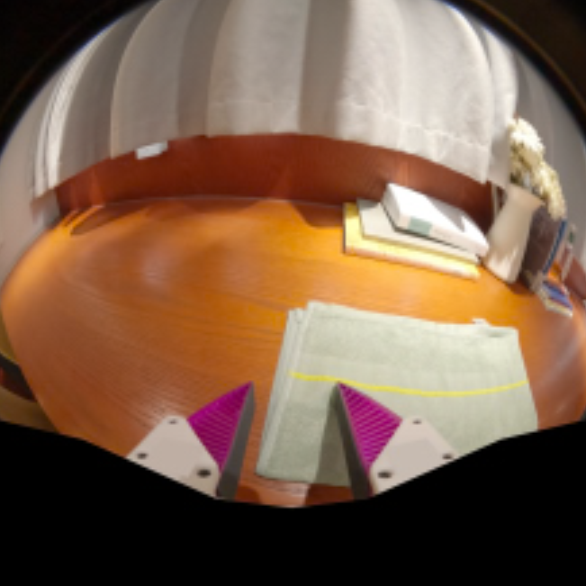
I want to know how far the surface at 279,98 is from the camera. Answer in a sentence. The depth of the surface at 279,98 is 33.1 cm.
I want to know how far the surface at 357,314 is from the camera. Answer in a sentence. The depth of the surface at 357,314 is 27.3 cm.
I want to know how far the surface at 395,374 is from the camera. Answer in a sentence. The depth of the surface at 395,374 is 21.2 cm.
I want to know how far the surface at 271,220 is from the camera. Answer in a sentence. The depth of the surface at 271,220 is 45.7 cm.
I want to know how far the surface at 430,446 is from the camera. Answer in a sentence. The depth of the surface at 430,446 is 6.9 cm.
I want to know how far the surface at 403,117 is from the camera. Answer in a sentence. The depth of the surface at 403,117 is 32.8 cm.
